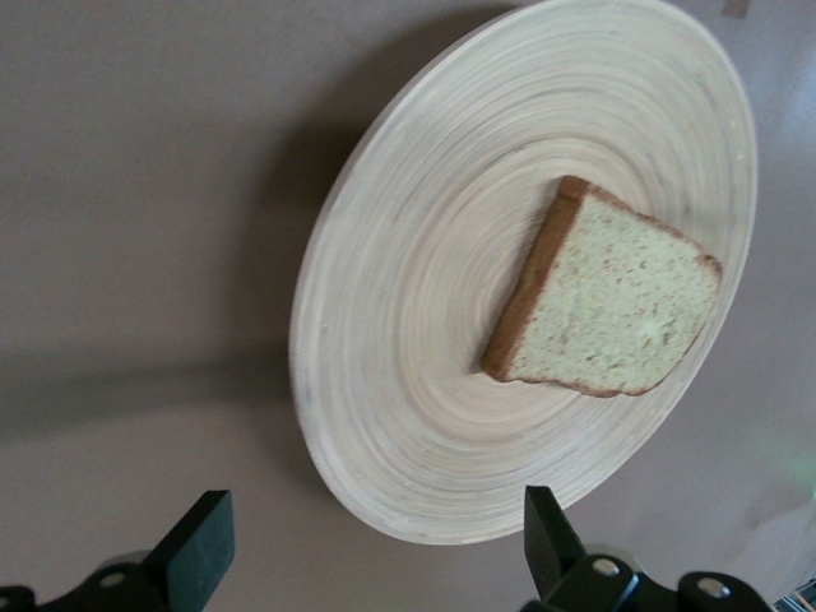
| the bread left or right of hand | right |
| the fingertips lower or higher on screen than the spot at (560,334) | lower |
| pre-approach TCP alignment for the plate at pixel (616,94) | right by 111 millimetres; up by 162 millimetres |
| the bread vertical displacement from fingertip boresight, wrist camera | up by 59 millimetres |
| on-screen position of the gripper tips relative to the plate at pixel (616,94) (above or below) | below |
